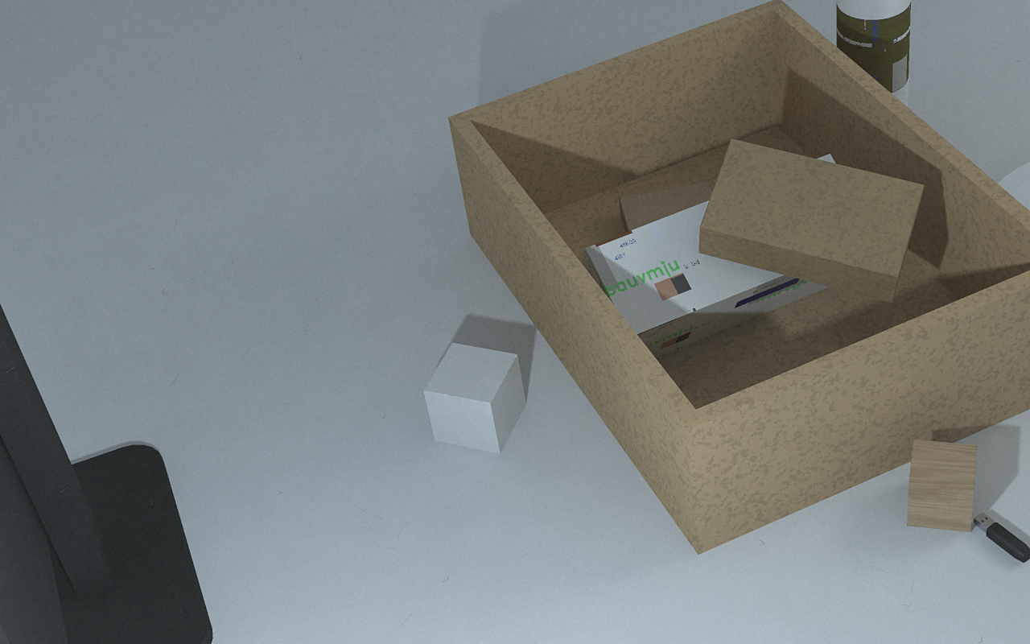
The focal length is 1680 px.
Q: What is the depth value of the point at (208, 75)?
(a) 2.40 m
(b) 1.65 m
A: (b) 1.65 m
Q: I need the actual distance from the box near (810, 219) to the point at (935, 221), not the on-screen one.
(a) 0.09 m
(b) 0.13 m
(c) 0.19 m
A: (b) 0.13 m
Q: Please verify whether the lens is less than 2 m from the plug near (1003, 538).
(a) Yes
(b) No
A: (a) Yes
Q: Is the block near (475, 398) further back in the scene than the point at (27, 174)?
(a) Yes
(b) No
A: (b) No
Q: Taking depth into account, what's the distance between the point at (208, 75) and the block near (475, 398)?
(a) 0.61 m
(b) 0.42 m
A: (a) 0.61 m
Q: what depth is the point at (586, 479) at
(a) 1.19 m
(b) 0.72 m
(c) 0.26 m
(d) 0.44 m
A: (a) 1.19 m
